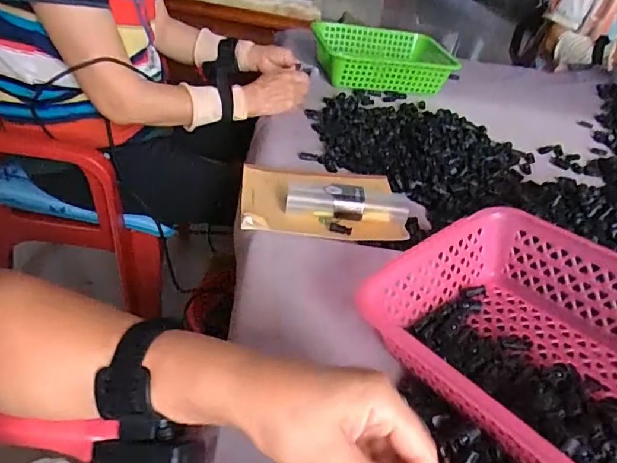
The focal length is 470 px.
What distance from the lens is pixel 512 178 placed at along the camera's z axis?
795mm

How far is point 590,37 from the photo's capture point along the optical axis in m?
1.30

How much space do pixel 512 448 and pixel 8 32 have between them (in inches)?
31.00

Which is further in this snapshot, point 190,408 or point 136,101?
point 136,101

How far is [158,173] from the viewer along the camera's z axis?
2.690 feet

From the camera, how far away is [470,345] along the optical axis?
43.4cm

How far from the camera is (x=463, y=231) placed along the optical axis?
1.561ft

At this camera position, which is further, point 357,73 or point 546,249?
point 357,73

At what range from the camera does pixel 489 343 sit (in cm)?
43.8

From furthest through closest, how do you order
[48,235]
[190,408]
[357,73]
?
[357,73]
[48,235]
[190,408]

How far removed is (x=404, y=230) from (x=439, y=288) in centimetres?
13.1

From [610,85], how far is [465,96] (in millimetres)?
481

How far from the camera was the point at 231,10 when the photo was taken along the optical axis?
1676mm

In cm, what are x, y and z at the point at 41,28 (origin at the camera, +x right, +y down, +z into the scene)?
(-36.7, -27.9, 65.2)

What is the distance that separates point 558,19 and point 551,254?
1.10m

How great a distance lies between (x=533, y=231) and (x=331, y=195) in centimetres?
23.2

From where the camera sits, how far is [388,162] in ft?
2.42

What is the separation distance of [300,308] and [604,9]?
4.250 feet

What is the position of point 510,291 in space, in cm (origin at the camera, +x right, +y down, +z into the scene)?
(21.1, 6.3, 49.5)

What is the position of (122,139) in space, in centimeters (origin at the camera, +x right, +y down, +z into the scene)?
(-30.4, -15.0, 77.4)

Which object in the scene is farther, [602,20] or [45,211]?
[602,20]

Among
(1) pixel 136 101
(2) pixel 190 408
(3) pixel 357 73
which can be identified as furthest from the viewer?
(3) pixel 357 73

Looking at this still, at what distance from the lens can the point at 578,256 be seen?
1.461 ft
